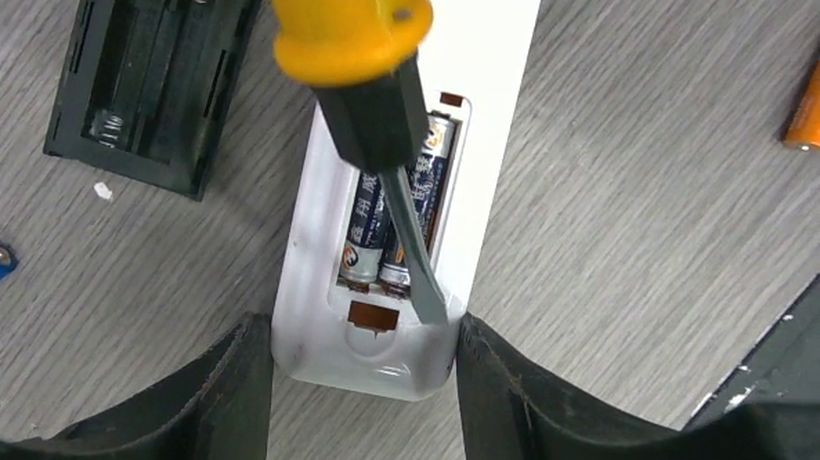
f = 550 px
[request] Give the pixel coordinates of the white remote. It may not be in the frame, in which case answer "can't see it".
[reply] 501,96
